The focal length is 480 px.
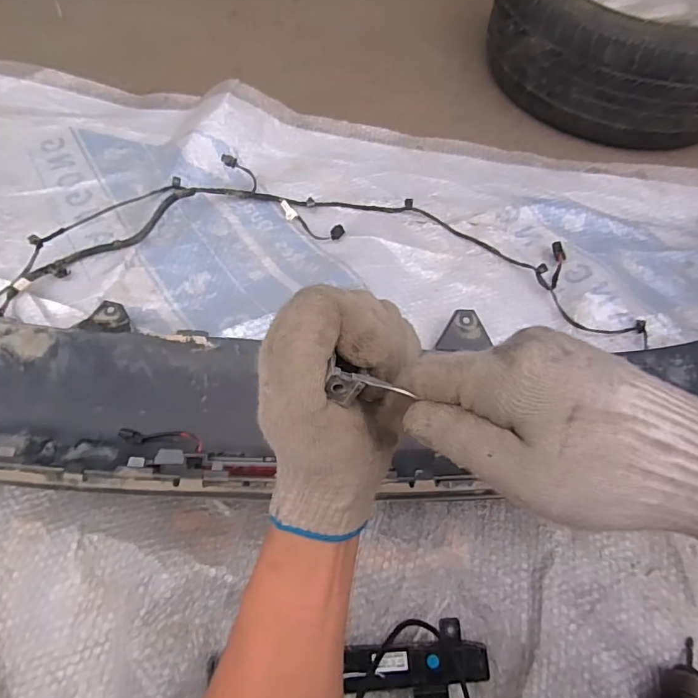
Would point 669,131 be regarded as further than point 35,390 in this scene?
Yes

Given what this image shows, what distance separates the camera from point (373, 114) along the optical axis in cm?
108.9

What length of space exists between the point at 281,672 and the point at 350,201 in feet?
2.684

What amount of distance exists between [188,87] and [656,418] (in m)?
1.208

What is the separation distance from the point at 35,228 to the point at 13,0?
805 mm

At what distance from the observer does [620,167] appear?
0.962m

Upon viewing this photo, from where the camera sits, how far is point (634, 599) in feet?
1.886

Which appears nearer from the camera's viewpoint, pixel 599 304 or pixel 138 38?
pixel 599 304

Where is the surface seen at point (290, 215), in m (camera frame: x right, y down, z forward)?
(-0.106, -0.245, 0.890)

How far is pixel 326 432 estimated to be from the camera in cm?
22.4

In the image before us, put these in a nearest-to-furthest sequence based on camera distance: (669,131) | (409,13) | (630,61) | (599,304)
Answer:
(599,304), (630,61), (669,131), (409,13)

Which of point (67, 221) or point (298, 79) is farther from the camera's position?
point (298, 79)

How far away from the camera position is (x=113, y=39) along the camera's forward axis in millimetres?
1175

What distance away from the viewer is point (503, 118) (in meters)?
1.070

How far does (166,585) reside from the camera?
552 millimetres

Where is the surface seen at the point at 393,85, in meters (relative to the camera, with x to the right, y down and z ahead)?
(0.106, -0.618, 1.132)

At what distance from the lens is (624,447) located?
0.170 meters

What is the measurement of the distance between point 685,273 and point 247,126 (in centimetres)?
85.8

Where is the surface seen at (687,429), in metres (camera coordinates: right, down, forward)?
(0.123, 0.029, 0.173)

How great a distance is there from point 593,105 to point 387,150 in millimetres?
411

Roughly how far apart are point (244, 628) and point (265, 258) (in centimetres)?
66.8

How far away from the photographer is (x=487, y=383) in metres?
0.193

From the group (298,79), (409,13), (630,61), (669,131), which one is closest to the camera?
(630,61)
